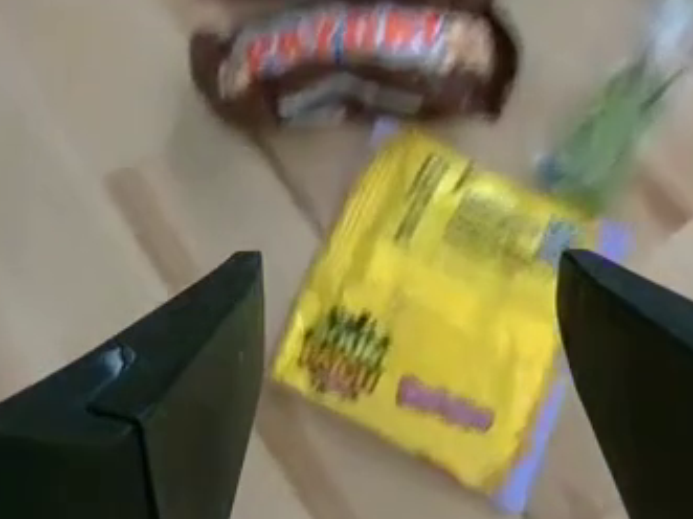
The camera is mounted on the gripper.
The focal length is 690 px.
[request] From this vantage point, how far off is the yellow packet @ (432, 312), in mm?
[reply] ~180 millimeters
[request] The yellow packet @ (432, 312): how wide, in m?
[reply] ~0.070 meters
